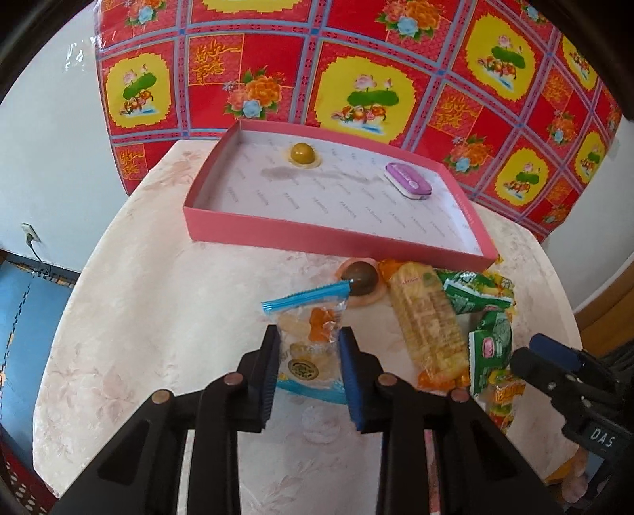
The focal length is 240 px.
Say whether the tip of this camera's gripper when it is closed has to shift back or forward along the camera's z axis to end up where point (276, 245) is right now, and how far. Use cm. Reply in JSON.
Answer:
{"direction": "forward", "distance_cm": 4.3}

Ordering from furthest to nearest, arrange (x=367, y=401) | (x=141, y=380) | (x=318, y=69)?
(x=318, y=69) → (x=141, y=380) → (x=367, y=401)

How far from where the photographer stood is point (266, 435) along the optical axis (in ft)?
0.351

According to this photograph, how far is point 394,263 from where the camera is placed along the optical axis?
0.559 ft

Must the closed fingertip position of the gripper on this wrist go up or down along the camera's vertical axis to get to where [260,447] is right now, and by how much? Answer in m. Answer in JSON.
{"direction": "down", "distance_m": 0.059}

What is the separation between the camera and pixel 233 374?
0.256 feet

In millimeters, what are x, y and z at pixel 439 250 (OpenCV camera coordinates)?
(104, -16, 170)

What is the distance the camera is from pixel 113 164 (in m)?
0.278

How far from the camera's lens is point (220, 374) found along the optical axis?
12.2 cm

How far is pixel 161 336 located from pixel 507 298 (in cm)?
24.0

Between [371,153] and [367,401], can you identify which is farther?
[371,153]

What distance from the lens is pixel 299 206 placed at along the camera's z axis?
0.685 ft

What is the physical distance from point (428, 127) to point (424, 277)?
0.699 feet

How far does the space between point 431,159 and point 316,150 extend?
0.519ft

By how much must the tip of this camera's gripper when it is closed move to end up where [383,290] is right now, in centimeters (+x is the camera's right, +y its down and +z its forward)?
(5.6, -2.0, 4.0)

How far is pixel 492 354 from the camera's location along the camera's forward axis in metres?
0.119

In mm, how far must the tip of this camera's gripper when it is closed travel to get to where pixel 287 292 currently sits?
38

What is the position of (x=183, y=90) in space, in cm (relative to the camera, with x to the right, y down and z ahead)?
(-14.9, -21.7, 20.4)

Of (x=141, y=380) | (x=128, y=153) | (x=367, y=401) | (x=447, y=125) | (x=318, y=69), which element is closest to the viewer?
(x=367, y=401)

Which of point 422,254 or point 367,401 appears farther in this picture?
point 422,254

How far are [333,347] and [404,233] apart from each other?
0.152m

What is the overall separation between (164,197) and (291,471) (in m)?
0.231

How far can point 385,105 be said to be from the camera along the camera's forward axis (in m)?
0.226

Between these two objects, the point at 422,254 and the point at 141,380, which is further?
the point at 422,254

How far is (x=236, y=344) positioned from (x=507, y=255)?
0.343 metres

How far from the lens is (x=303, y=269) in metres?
0.173

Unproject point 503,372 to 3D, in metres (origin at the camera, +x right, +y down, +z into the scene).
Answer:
(0.136, 0.070, 0.115)
